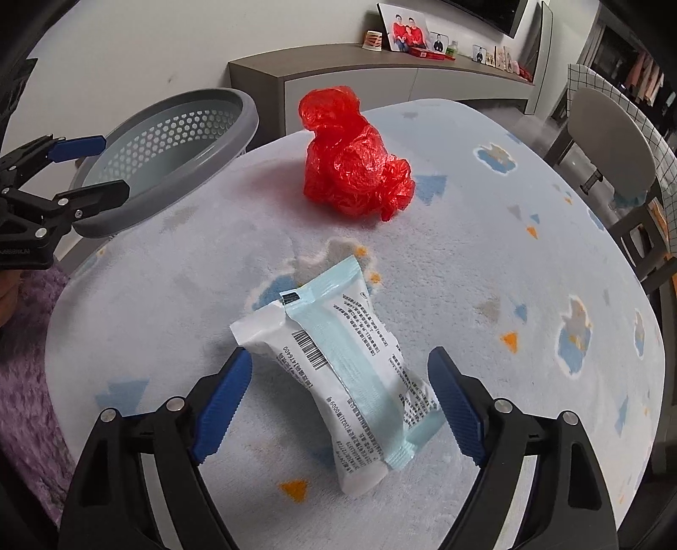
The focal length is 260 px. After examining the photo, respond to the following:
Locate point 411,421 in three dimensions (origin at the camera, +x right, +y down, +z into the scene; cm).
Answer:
(3.3, 6.2, 10.7)

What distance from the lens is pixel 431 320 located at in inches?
6.31

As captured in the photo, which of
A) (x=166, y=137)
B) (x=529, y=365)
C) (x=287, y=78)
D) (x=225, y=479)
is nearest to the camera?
(x=225, y=479)

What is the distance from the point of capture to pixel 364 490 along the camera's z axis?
98 millimetres

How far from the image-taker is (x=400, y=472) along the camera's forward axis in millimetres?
118

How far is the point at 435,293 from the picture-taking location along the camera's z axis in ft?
0.554

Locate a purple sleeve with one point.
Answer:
[26,360]

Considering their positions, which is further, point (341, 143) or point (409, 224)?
point (409, 224)

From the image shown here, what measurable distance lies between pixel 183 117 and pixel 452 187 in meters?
0.395

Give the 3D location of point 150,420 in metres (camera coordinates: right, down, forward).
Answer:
(-0.064, 0.044, 0.062)

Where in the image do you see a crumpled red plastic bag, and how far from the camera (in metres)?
(353,163), 0.150 metres

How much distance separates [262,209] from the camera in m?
0.185

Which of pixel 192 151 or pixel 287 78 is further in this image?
pixel 287 78

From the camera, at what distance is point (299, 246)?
174mm

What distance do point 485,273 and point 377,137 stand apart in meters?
0.130

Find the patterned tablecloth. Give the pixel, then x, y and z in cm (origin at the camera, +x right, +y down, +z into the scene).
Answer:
[487, 254], at (12.2, -2.9, 19.0)

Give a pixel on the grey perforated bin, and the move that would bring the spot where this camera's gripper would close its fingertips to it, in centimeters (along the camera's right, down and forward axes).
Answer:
(169,140), offset (-27.9, -28.0, 17.7)

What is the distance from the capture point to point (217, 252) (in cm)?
16.6

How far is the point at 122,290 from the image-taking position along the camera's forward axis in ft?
0.474

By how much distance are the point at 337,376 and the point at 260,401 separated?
0.184ft

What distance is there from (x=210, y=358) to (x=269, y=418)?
0.162 feet
